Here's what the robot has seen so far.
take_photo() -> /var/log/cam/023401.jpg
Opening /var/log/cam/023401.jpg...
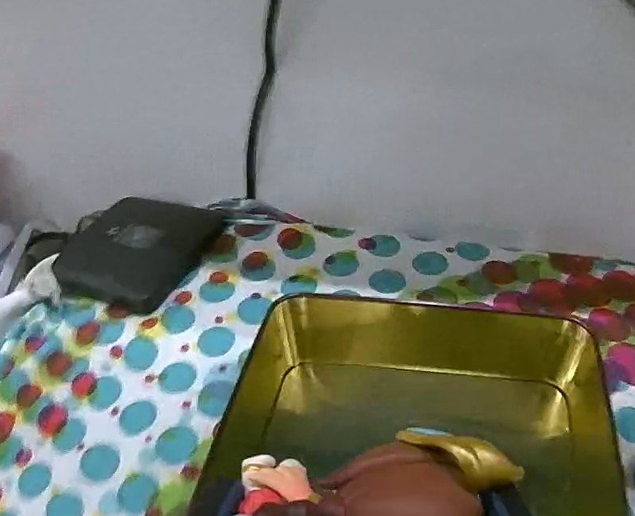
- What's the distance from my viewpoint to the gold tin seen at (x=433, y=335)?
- approximately 233mm
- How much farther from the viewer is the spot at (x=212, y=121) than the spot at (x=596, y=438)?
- approximately 188mm
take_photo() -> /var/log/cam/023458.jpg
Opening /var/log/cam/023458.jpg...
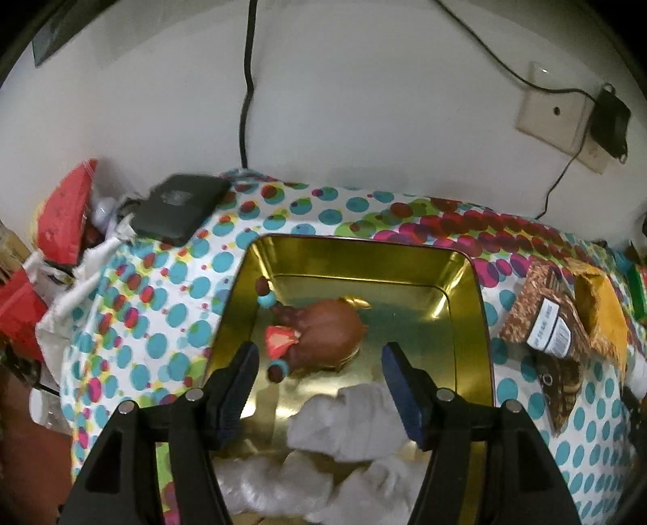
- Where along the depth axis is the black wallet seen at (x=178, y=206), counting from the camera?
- approximately 248mm
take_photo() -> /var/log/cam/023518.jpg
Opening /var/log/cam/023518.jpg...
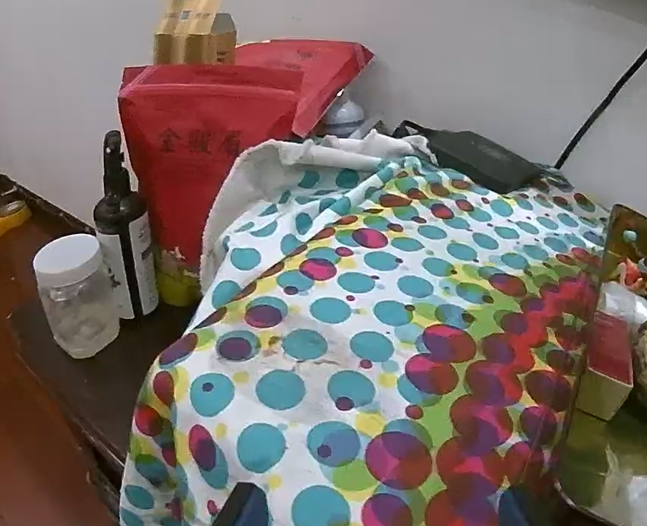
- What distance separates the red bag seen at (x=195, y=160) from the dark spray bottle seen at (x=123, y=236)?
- approximately 98mm
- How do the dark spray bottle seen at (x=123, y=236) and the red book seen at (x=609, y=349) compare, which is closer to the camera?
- the red book
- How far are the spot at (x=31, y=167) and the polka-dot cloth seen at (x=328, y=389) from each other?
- approximately 1856mm
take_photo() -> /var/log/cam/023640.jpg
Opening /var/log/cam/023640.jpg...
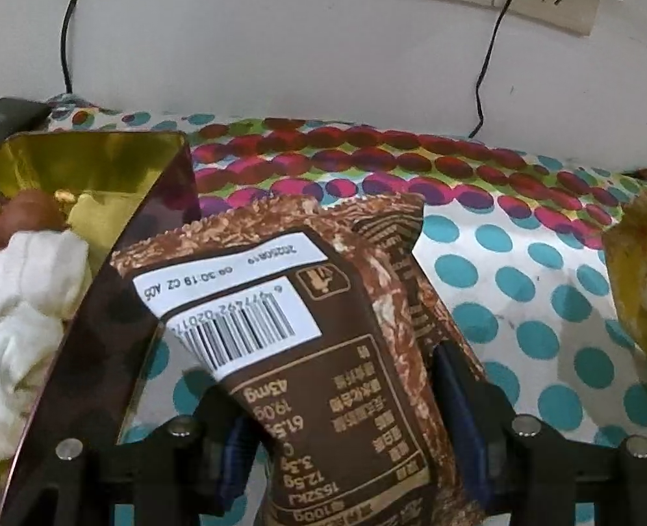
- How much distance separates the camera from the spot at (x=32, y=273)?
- approximately 142mm
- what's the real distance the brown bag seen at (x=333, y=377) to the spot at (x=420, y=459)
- approximately 28mm
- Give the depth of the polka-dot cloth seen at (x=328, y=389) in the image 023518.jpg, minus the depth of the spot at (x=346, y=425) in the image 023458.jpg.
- 117mm
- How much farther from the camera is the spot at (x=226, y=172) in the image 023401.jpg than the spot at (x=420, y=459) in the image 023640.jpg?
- 301mm
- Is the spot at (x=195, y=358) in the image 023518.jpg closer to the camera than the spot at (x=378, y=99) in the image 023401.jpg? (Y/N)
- Y
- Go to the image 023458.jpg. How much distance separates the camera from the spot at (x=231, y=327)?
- approximately 143mm
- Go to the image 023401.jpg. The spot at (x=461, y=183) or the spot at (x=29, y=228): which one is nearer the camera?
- the spot at (x=461, y=183)
